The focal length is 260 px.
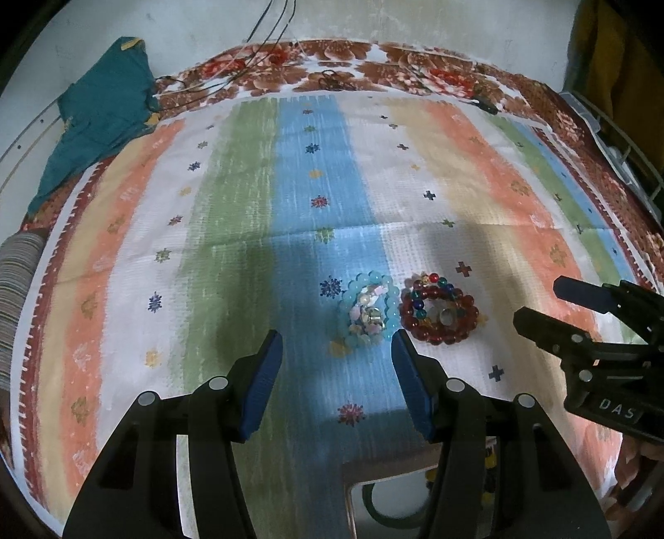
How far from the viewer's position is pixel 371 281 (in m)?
0.242

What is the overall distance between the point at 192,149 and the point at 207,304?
305 millimetres

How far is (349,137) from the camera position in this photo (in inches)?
14.42

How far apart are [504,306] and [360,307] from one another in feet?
0.521

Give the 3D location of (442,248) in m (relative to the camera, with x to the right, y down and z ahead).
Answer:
(0.115, -0.028, 0.260)

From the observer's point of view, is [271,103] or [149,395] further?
[271,103]

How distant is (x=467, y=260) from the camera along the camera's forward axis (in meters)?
0.255

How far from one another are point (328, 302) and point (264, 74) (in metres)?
0.652

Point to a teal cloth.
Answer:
(99, 108)

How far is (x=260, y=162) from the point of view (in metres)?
0.332

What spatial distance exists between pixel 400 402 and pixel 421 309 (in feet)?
0.290

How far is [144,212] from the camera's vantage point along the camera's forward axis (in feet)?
0.927

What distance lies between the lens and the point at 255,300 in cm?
23.0

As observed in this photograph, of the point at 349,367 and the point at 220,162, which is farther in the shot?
the point at 220,162

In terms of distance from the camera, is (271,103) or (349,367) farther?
(271,103)

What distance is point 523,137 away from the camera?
1.489 ft

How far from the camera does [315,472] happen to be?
0.510 feet

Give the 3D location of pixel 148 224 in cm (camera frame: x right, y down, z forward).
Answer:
(-25.4, -6.7, 27.1)
